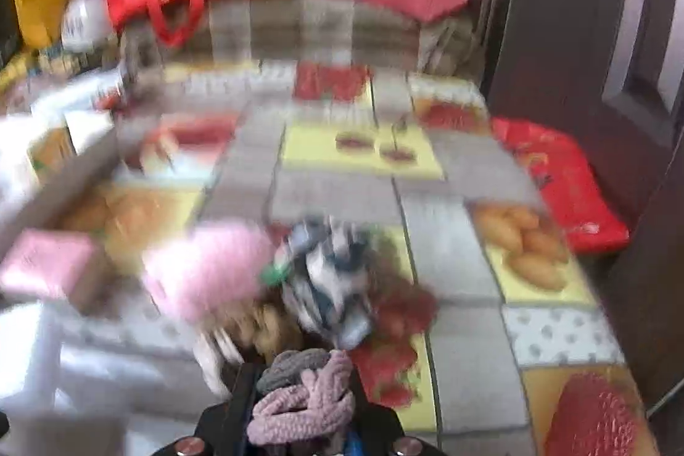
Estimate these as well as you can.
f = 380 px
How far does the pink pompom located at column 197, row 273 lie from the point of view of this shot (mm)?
184 mm
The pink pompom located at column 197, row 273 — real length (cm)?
7.2 cm
